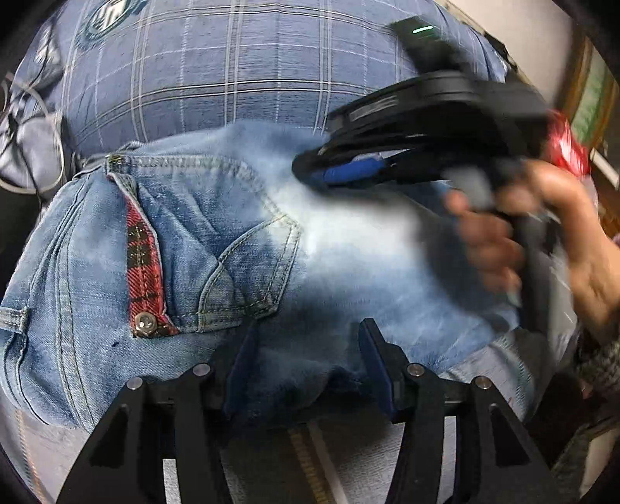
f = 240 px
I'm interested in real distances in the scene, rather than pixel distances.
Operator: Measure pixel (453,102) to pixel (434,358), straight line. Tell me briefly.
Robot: It comes to 0.147 meters.
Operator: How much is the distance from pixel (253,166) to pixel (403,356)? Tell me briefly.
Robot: approx 0.157 meters
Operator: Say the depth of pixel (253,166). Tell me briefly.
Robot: 0.166 meters from the camera.
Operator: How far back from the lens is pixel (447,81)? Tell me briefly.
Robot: Roughly 0.068 meters.
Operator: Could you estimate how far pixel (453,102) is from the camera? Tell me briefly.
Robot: Roughly 0.069 meters.
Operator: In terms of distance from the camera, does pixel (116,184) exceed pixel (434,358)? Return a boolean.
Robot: false
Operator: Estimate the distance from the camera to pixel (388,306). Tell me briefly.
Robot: The depth is 0.149 meters.
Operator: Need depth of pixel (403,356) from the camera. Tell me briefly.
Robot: 0.084 meters.
